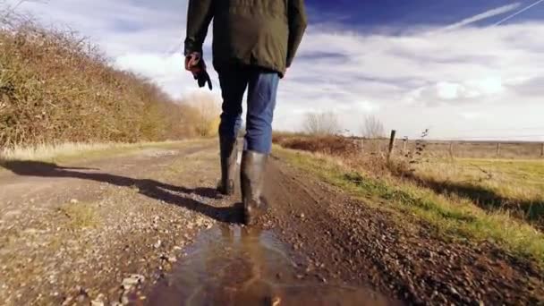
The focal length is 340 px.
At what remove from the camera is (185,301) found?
125cm

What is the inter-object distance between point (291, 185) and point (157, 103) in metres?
23.8

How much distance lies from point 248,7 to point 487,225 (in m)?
2.38

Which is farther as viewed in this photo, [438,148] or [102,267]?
[438,148]

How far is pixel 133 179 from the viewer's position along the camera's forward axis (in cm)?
402

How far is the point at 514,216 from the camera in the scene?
5.05m

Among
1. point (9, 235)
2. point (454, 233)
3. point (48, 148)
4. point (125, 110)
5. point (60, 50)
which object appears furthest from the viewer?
point (125, 110)

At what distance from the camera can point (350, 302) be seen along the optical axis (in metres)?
1.30

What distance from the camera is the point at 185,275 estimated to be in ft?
4.90

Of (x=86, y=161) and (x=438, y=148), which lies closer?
(x=86, y=161)

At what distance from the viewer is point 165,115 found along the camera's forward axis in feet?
95.0

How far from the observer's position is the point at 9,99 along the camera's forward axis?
8.12m

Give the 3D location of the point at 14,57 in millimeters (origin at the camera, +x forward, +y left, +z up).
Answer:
(8289, 6306, 2336)

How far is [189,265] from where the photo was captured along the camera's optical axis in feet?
5.27

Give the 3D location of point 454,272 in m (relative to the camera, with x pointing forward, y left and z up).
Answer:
(1.56, -0.84, -0.55)

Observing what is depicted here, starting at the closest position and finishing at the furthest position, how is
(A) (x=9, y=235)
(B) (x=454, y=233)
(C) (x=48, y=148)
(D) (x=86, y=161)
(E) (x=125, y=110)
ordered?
(A) (x=9, y=235), (B) (x=454, y=233), (D) (x=86, y=161), (C) (x=48, y=148), (E) (x=125, y=110)

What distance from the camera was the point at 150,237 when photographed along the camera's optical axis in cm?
198

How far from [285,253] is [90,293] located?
37.0 inches

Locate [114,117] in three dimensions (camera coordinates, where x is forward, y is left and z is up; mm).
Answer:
(16359, 7640, 1710)

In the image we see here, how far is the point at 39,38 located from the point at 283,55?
10427 millimetres

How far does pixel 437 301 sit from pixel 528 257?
0.80 meters

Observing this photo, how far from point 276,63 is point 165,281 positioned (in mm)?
1616

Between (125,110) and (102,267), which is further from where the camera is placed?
(125,110)
